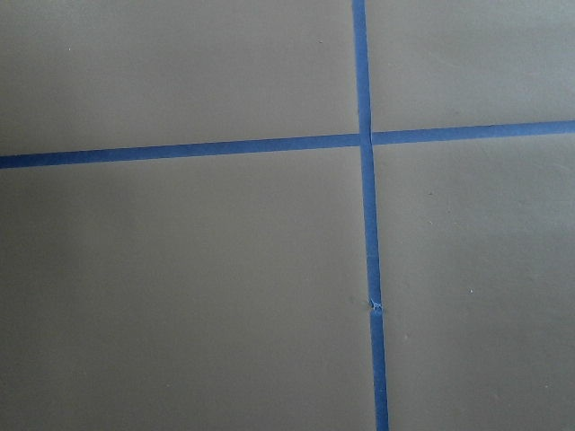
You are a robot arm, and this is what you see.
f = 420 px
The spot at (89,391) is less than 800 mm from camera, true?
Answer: Yes
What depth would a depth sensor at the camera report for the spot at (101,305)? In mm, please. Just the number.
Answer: 334
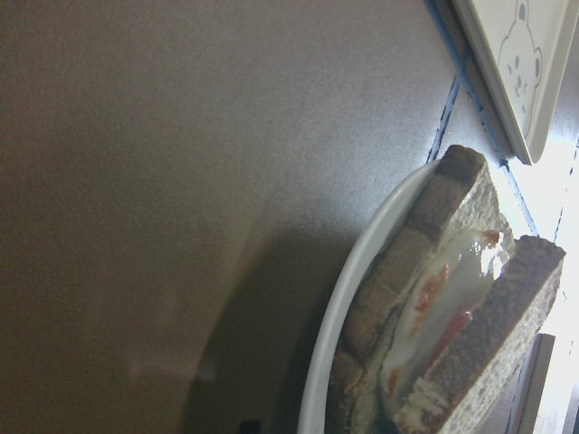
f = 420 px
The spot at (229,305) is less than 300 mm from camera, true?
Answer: Yes
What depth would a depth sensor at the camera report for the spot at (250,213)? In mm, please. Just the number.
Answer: 151
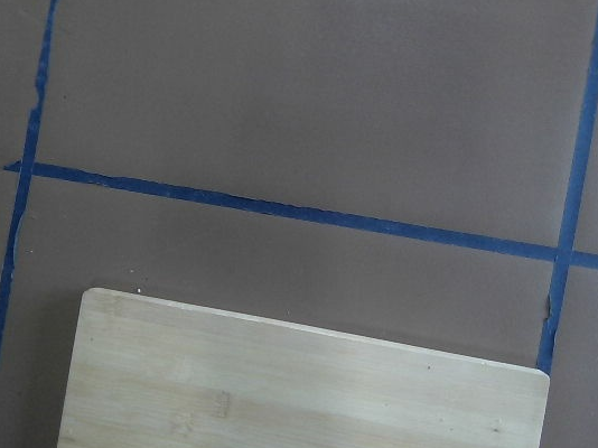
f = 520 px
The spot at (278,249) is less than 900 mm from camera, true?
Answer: Yes
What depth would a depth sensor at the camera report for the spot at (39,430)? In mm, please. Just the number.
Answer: 393
